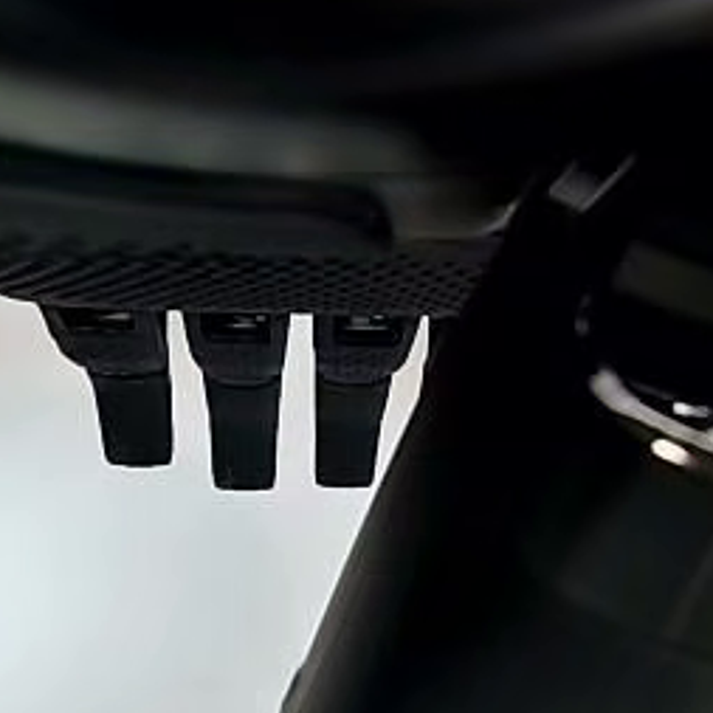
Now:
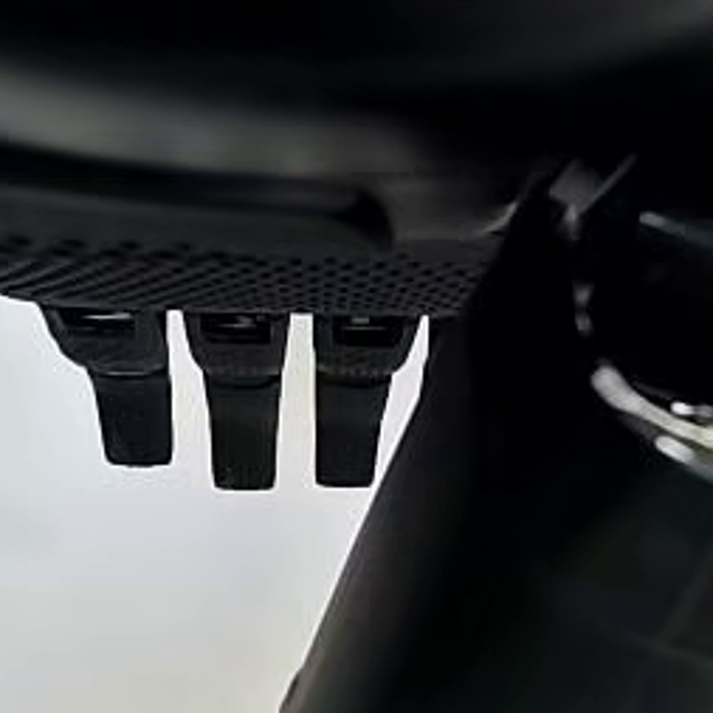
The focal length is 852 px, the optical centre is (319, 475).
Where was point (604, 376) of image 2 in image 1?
on the gripper
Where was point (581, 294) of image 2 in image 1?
on the gripper
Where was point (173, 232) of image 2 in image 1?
on the gripper
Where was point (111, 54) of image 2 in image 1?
on the gripper
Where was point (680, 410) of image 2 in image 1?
on the gripper
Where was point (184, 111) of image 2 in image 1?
on the gripper
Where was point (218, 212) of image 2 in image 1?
on the gripper
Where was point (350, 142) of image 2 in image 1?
on the gripper
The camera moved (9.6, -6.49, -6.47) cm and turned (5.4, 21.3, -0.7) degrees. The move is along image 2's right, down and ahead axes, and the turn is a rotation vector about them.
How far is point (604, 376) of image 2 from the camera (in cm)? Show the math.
In image 1: it moves with the camera, so can't triangulate
Depth ≈ 5.7 cm
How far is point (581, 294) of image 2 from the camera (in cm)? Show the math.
In image 1: it moves with the camera, so can't triangulate
Depth ≈ 6.1 cm
